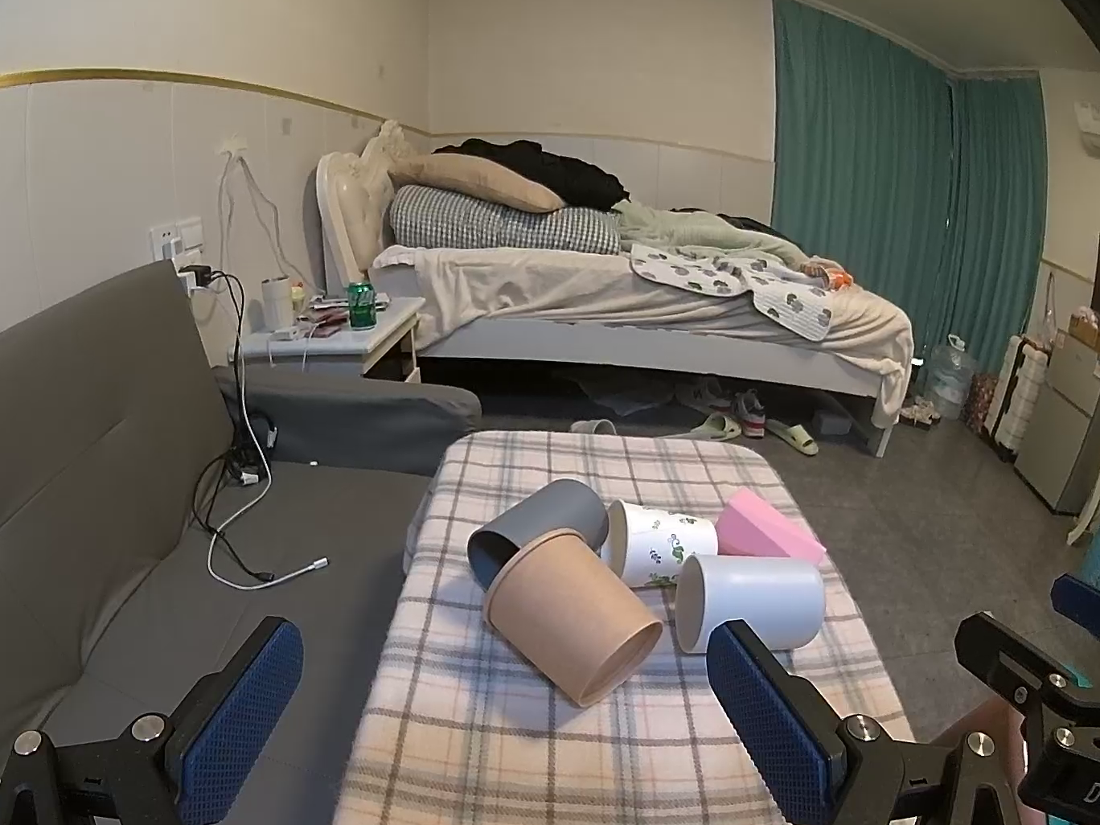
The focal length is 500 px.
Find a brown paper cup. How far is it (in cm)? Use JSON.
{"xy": [559, 605], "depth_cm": 28.3}
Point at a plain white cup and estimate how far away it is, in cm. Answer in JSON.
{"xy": [773, 593], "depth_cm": 29.1}
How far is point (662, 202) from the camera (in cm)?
247.0
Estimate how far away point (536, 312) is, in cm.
148.1
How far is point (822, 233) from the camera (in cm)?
239.1
